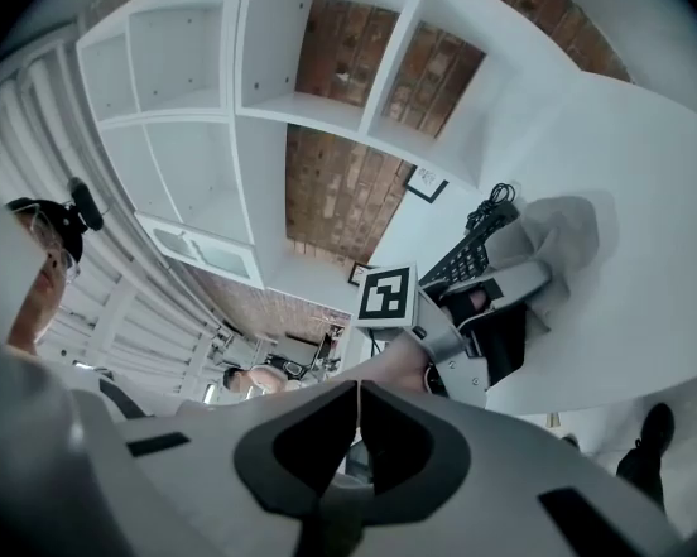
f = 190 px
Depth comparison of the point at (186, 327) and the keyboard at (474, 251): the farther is the point at (186, 327).
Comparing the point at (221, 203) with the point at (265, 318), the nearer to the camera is the point at (221, 203).
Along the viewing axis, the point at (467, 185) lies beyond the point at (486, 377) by 188 millimeters.
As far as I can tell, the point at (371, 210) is 768 millimeters from the camera.
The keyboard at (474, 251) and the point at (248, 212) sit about 559 millimeters from each other.
